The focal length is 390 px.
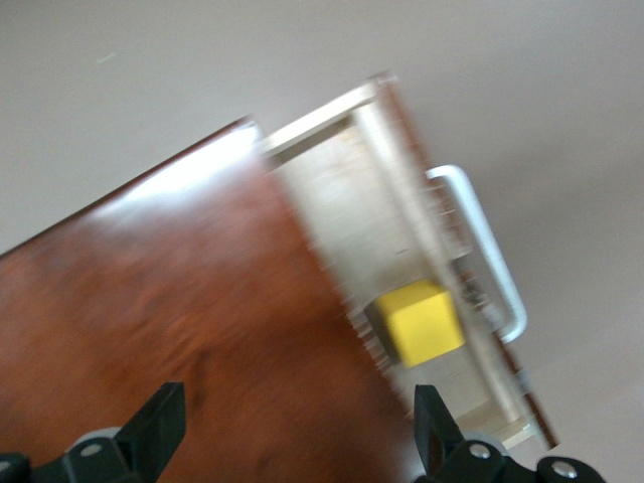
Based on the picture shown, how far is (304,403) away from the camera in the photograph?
0.27m

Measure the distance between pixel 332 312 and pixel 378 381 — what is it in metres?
0.06

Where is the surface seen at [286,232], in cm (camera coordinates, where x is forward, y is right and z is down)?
(24.7, -2.5, -0.8)

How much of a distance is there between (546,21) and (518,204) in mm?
208

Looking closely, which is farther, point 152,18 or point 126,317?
point 152,18

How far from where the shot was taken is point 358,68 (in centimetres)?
43.1

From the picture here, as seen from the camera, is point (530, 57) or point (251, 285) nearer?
point (251, 285)

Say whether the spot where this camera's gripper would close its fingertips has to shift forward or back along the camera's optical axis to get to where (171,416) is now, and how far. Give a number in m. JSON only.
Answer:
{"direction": "back", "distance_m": 0.025}

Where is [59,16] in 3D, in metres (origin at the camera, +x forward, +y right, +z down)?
(0.400, -0.274, -0.237)

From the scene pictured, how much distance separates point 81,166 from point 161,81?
0.426 feet

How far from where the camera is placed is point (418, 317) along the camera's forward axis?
0.30 meters

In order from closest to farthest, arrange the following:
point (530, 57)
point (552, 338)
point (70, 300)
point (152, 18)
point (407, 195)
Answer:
1. point (70, 300)
2. point (407, 195)
3. point (152, 18)
4. point (530, 57)
5. point (552, 338)

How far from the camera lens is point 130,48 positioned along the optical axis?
41.0cm

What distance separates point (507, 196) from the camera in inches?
18.46

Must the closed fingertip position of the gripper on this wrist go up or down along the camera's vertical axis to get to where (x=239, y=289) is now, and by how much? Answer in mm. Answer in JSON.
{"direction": "up", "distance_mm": 34}

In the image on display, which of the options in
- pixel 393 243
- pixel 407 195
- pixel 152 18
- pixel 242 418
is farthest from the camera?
pixel 152 18

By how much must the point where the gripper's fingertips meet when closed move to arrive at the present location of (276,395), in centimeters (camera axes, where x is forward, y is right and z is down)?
(10.2, -2.3, 4.1)

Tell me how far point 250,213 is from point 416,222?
0.14 meters

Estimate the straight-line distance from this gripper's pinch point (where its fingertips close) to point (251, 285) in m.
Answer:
0.10

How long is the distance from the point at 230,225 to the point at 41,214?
320 mm

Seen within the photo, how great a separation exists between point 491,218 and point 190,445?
15.64 inches

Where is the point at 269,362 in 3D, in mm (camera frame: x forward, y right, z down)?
(262, -38, 79)

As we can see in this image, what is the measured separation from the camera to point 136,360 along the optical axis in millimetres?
253

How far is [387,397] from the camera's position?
0.27 meters

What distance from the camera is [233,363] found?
0.852 ft

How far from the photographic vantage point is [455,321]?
0.32 m

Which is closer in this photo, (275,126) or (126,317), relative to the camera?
(126,317)
